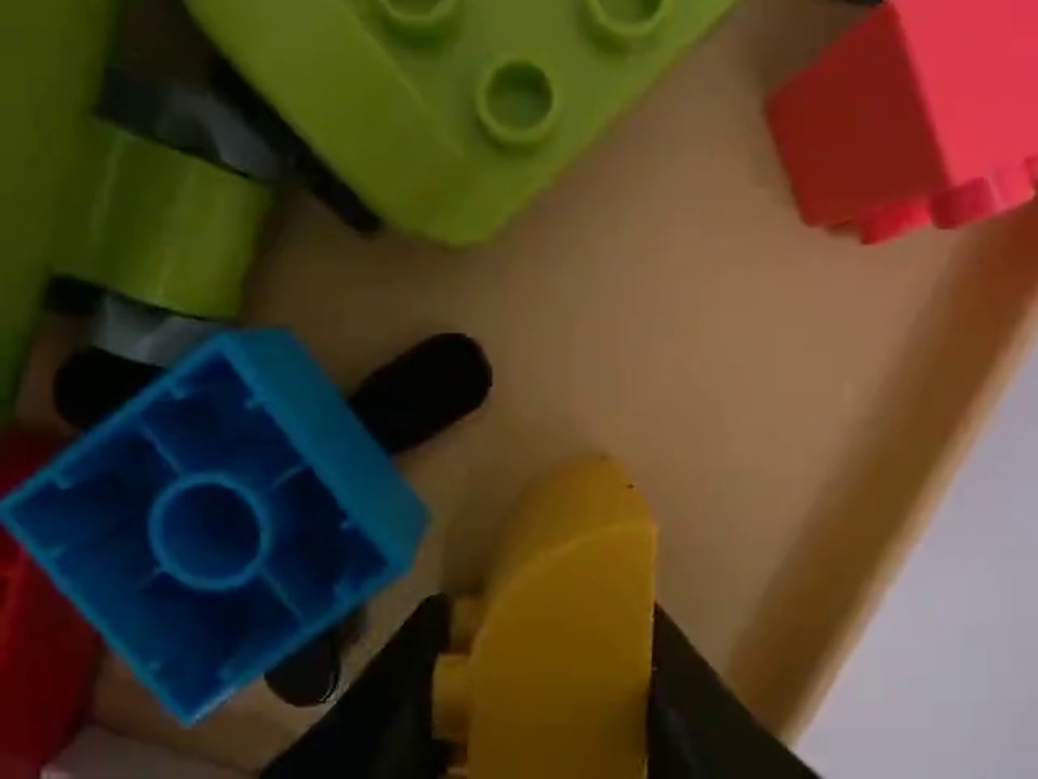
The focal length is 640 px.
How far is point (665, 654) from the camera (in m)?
0.07
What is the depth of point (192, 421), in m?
0.07
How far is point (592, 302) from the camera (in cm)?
9.4
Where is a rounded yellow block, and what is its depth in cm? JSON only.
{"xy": [568, 651], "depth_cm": 6.8}
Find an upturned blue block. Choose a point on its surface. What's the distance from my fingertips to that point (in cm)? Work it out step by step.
Where the fingertips would meet: at (536, 625), depth ≈ 9.5 cm
Upturned blue block: at (213, 526), depth ≈ 7.4 cm
Forward = object depth - fingertip depth = 7.4 - 9.5 = -2.1 cm
Right of the fingertips ≈ -3.8 cm
Down from the fingertips ≈ -1.9 cm
Distance = sqrt(forward^2 + right^2 + down^2) = sqrt((-2.1)^2 + (-3.8)^2 + (-1.9)^2) = 4.7 cm
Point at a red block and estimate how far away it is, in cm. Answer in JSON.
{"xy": [860, 132], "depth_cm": 7.3}
